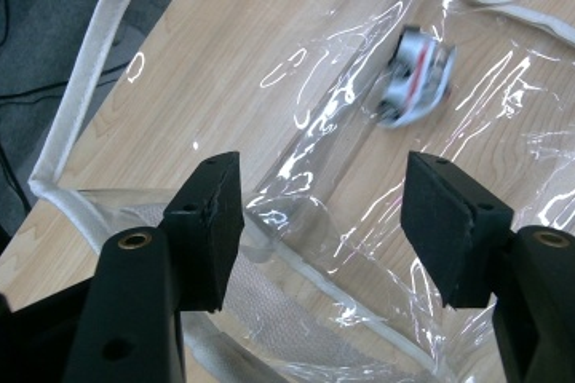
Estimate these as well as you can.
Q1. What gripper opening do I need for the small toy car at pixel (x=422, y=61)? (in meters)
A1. Roughly 0.043 m.

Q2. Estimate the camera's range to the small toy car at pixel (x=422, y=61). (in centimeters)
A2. About 24.0 cm.

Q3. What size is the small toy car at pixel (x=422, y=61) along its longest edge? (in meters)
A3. Maybe 0.062 m.

